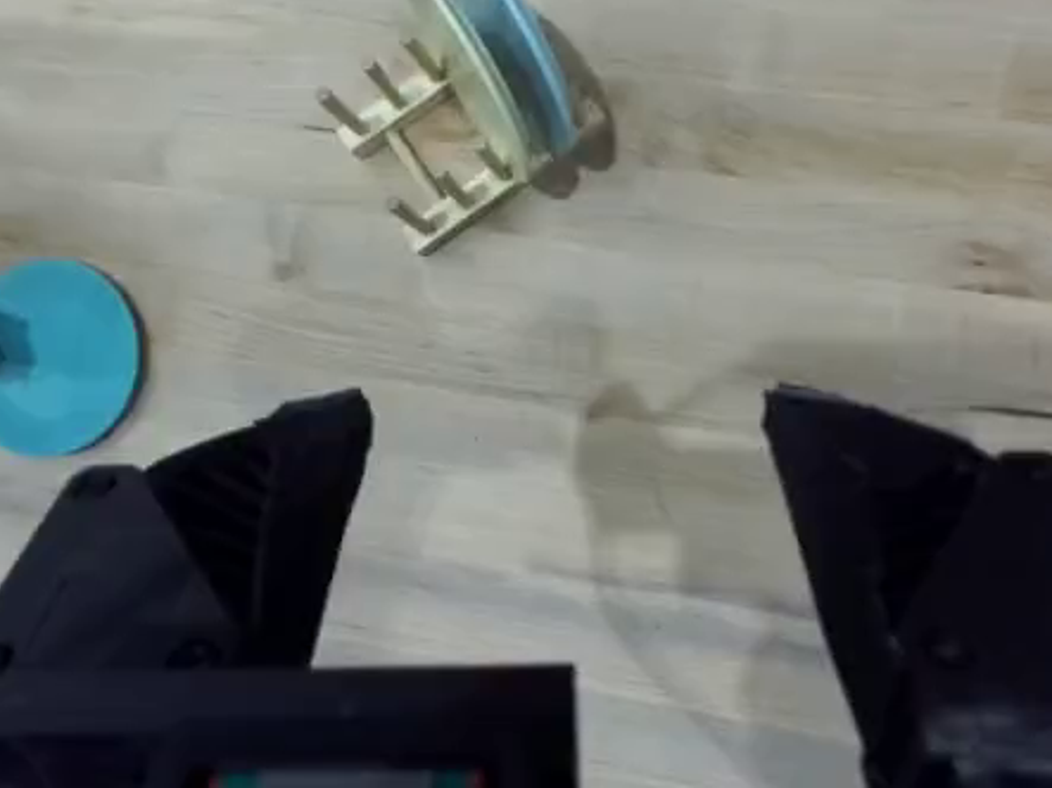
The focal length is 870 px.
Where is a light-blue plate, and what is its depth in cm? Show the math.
Pixel: (53, 326)
Endpoints: (52, 262), (52, 454)
Span in the image = 454 - 262 = 192 px
Real span ≈ 11.3 cm
Distance = focal length · real span / span in the image = 870 · 11.3 / 192 = 51.2 cm
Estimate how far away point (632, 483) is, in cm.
46.4
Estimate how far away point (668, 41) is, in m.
0.474
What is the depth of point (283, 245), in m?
0.497
